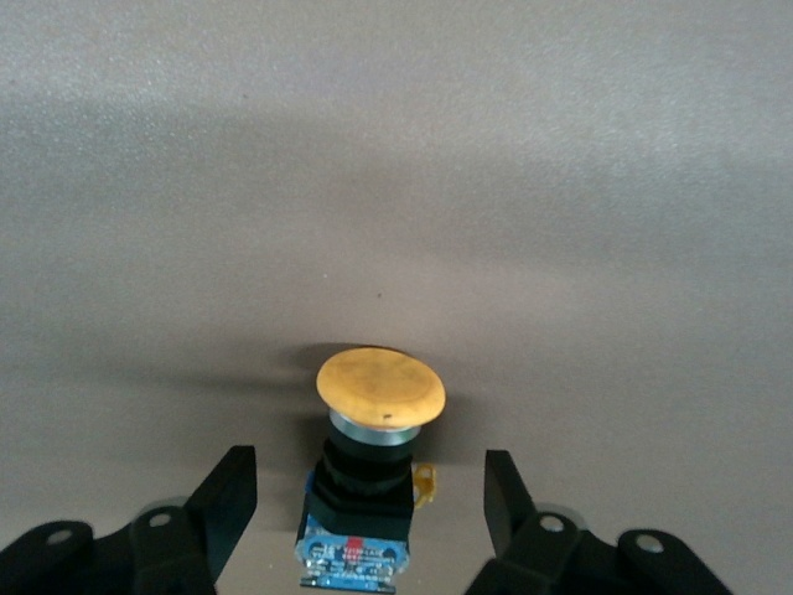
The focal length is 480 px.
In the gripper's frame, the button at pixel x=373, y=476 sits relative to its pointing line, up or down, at 1.2 cm up.
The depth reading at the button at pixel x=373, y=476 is 14.2 cm.
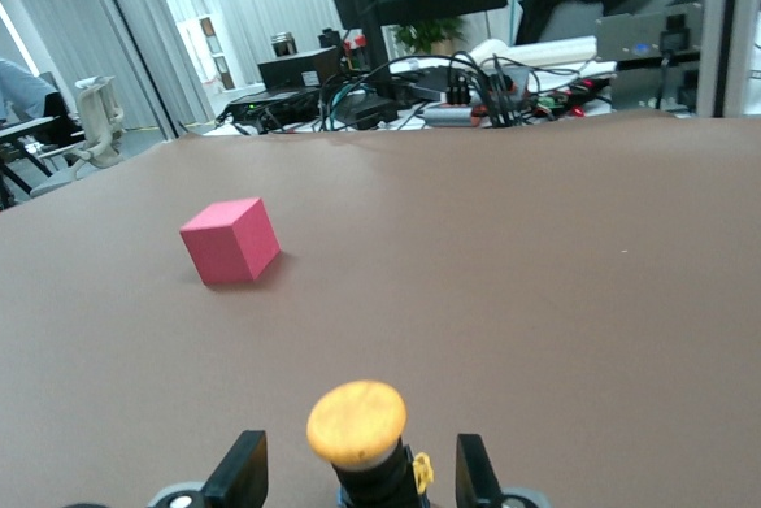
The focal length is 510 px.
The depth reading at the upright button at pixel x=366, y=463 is 17.2 cm.
